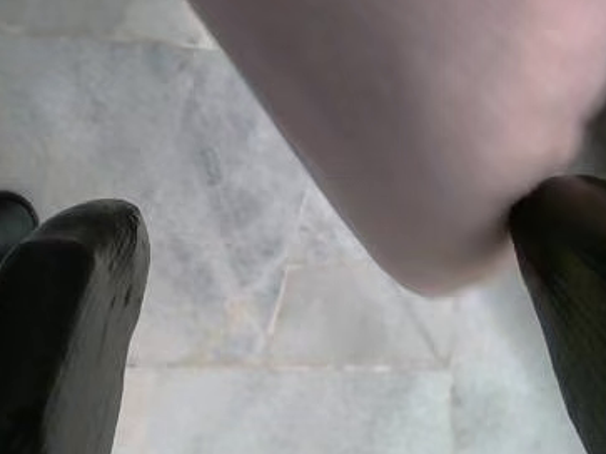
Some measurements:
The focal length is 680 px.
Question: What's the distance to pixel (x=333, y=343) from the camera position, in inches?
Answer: Relative to the camera, pixel (x=333, y=343) sits at a depth of 28.4 inches.

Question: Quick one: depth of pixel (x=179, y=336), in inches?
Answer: The z-distance from the camera to pixel (x=179, y=336) is 26.1 inches.

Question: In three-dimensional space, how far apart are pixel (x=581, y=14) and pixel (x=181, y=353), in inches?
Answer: Measured point to point, pixel (x=581, y=14) and pixel (x=181, y=353) are 24.3 inches apart.

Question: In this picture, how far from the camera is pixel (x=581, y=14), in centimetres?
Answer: The distance between the lens and pixel (x=581, y=14) is 8.8 centimetres.

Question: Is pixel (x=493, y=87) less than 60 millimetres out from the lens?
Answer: nope

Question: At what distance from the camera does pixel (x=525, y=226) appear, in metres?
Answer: The distance between the lens and pixel (x=525, y=226) is 0.092 metres.

